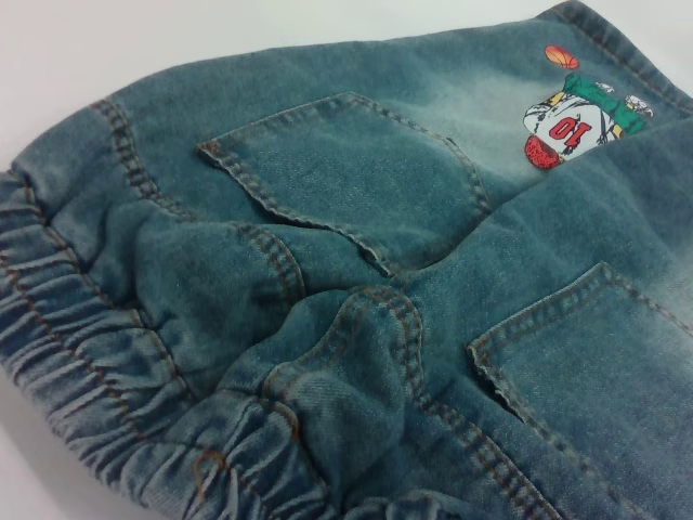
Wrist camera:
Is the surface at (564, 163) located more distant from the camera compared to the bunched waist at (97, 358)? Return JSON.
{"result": true}
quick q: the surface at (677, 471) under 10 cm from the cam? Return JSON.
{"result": false}
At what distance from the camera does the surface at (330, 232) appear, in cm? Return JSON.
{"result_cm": 27.8}
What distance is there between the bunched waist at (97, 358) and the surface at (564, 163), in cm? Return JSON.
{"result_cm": 26.4}
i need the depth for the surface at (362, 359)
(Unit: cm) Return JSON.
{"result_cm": 23.7}
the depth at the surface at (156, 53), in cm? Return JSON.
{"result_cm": 35.7}
